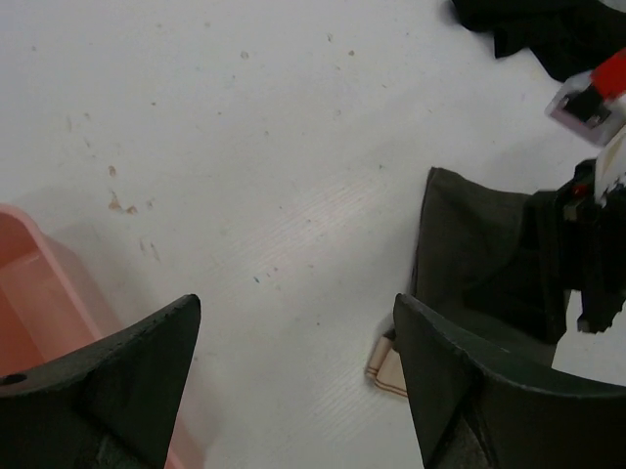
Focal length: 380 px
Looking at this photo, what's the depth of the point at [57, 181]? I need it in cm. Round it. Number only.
30

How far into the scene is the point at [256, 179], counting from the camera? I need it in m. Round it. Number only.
0.34

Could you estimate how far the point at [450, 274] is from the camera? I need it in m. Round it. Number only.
0.35

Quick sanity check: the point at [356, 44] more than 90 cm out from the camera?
no

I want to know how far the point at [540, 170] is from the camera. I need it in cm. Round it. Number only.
40

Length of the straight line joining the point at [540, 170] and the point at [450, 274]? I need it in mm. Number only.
165

